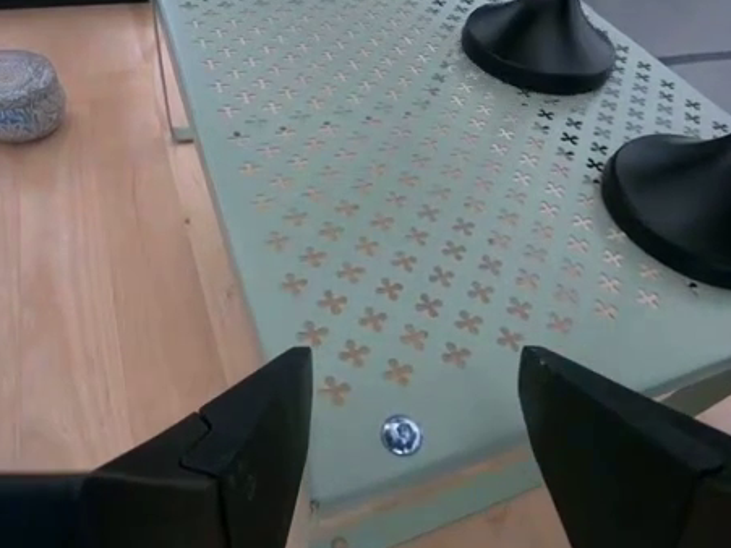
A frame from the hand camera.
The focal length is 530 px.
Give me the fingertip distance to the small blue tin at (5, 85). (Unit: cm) 36.3 cm
